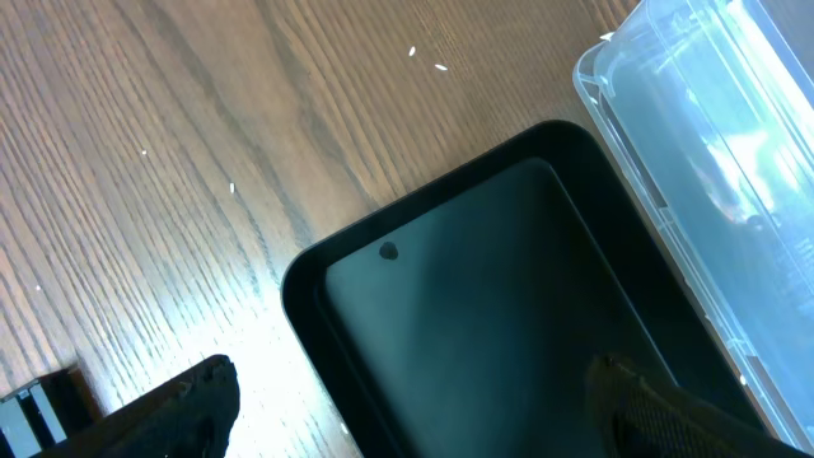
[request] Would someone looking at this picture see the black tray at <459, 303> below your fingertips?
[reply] No
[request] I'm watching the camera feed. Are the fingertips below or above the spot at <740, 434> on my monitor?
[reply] Above
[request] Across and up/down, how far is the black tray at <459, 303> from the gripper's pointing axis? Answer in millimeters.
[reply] Right: 31 mm, down: 79 mm
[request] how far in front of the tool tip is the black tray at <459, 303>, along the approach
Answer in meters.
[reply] Approximately 0.137 m
